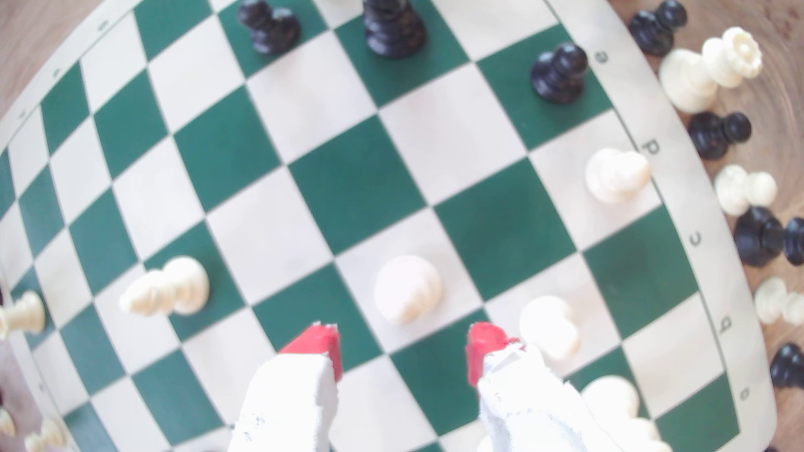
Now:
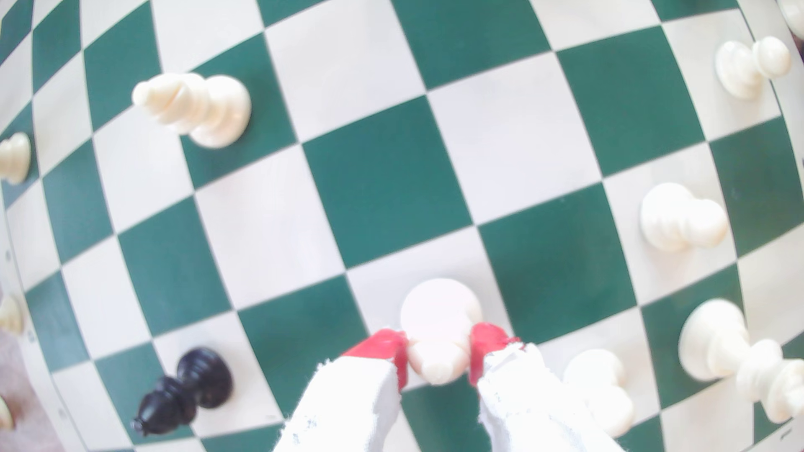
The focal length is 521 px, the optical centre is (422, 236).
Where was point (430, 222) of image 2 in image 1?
[353, 356]
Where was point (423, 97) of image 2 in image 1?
[332, 262]
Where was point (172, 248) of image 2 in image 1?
[174, 385]
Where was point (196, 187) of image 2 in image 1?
[182, 341]
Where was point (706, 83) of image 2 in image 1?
[575, 198]
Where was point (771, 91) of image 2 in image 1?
[649, 184]
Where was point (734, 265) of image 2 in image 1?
[619, 347]
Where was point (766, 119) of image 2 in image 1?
[643, 213]
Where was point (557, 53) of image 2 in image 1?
[433, 207]
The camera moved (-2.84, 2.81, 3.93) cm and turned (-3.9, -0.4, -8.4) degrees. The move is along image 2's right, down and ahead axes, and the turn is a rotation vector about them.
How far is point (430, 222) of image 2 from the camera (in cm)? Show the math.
Match in image 1: (353, 356)
Lens distortion: small
With the camera's turn undone = (353, 356) rotated by (3.9, 0.4, 8.4) degrees = (344, 308)
Shift in x = 344 - 430 = -86 px
Pixels from centre = 344 - 422 = -78 px
Depth = (focal length · move right - pixels from centre · move ahead) / shift = (521 · (-2.84) - (-78) · 3.93) / (-86) = (-1479.64 - (-306.54)) / (-86) = -1173.1 / (-86) = 13.6 cm
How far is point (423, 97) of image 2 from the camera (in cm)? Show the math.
Match in image 1: (332, 262)
Lens distortion: small
With the camera's turn undone = (332, 262) rotated by (3.9, 0.4, 8.4) degrees = (336, 213)
Shift in y = 213 - 97 = 116 px
Pixels from centre = 213 - 236 = -23 px
Depth = (focal length · move down - pixels from centre · move ahead) / shift = (521 · 2.81 - (-23) · 3.93) / 116 = (1464.01 - (-90.39)) / 116 = 1554.4 / 116 = 13.4 cm
